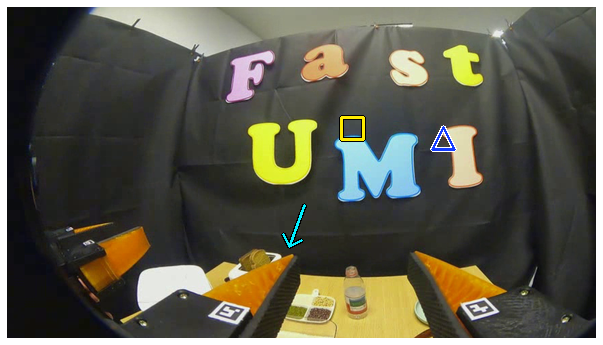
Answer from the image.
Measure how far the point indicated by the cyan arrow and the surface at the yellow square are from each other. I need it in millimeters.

My estimate is 645 mm.

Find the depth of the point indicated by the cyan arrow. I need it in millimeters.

Approximately 926 mm.

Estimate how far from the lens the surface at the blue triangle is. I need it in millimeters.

About 754 mm.

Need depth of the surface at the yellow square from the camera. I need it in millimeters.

I'd say 881 mm.

